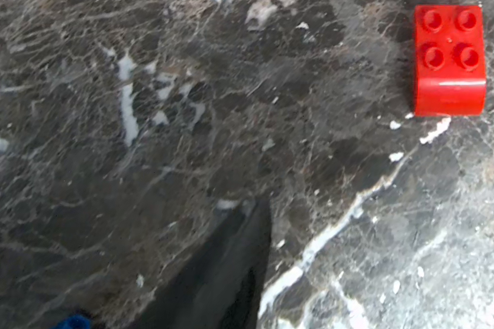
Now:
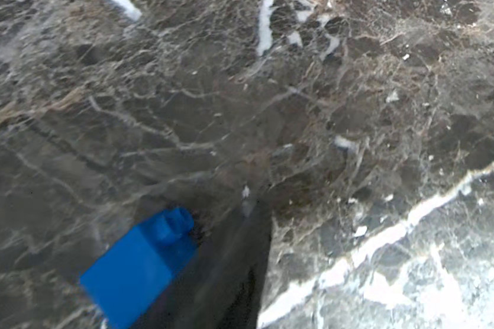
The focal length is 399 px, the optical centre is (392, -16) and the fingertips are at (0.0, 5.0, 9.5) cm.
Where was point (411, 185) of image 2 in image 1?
[301, 225]
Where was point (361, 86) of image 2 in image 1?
[234, 143]
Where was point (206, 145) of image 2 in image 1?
[94, 248]
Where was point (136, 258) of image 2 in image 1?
out of view
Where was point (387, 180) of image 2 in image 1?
[276, 227]
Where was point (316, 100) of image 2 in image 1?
[192, 172]
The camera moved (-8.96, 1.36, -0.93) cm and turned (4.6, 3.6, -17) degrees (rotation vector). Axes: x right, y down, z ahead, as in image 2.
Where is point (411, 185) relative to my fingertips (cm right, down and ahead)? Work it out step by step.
In image 1: (301, 225)
Lens distortion: small
Without the rotation = (301, 225) rotated by (-4.6, -3.6, 17) degrees = (192, 232)
Disparity in x = 192 − 411 = -219 px
Pixels from centre = 192 − 392 = -200 px
Depth = (focal length × move right − pixels from centre × move ahead) / disparity = (399 × (-8.96) − (-200) × (-0.93)) / (-219) = (-3575.04 − 186) / (-219) = -3761.04 / (-219) = 17.2 cm
Right of the camera ≈ 0.8 cm
Down from the camera ≈ 8.1 cm
Offset = (right, down, depth) − fingertips = (0.8, 8.1, 17.2) − (0.0, 5.0, 9.5) = (0.8, 3.1, 7.7) cm
Between the fingers? no
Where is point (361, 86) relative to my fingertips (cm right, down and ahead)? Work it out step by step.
In image 1: (234, 143)
Lens distortion: small
Without the rotation = (234, 143) rotated by (-4.6, -3.6, 17) degrees = (151, 125)
Disparity in x = 151 − 361 = -210 px
Pixels from centre = 151 − 392 = -241 px
Depth = (focal length × move right − pixels from centre × move ahead) / disparity = (399 × (-8.96) − (-241) × (-0.93)) / (-210) = (-3575.04 − 224.13) / (-210) = -3799.17 / (-210) = 18.1 cm
Right of the camera ≈ -1.4 cm
Down from the camera ≈ 4.3 cm
Offset = (right, down, depth) − fingertips = (-1.4, 4.3, 18.1) − (0.0, 5.0, 9.5) = (-1.4, -0.7, 8.6) cm
Between the fingers? no
